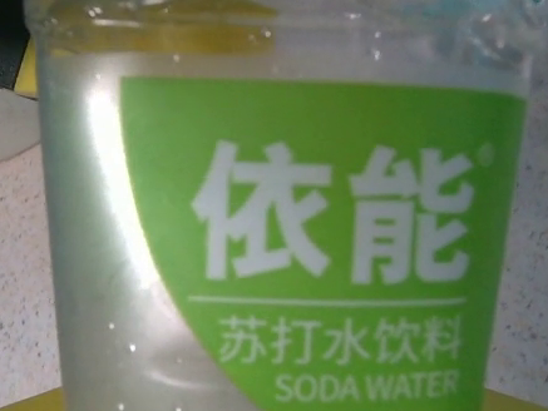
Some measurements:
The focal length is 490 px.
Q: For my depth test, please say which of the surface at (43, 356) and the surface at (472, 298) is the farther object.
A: surface at (43, 356)
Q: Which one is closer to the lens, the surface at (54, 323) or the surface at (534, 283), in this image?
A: surface at (534, 283)
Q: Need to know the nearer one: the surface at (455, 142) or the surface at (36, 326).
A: surface at (455, 142)
